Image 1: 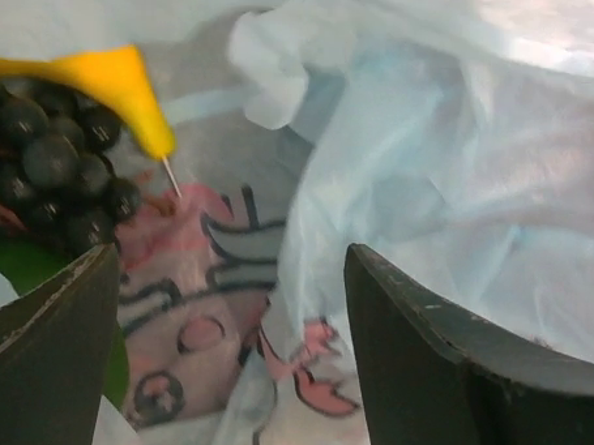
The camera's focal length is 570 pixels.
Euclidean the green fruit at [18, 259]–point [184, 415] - 104 millimeters
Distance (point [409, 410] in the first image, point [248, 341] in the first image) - 165 millimeters
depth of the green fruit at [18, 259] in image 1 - 185 millimeters
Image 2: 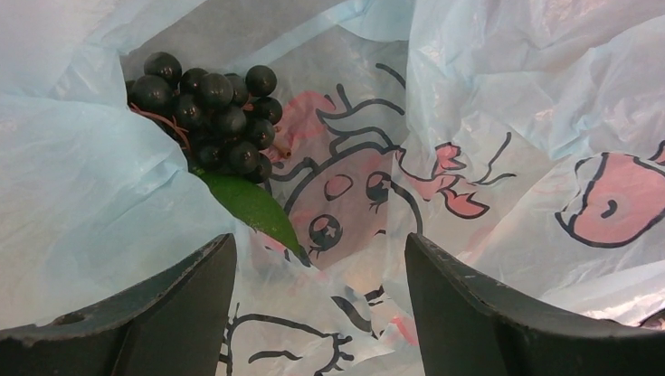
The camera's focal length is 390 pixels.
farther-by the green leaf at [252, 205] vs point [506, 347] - 139 millimeters
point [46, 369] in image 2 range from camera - 47 millimeters
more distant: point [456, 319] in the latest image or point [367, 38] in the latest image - point [367, 38] in the latest image
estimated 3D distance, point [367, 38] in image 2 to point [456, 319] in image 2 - 222 millimeters
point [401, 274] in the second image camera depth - 255 millimeters
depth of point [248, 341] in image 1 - 256 millimeters
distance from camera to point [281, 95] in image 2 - 252 millimeters
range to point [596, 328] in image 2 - 63 millimeters
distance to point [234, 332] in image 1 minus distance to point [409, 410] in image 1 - 155 millimeters
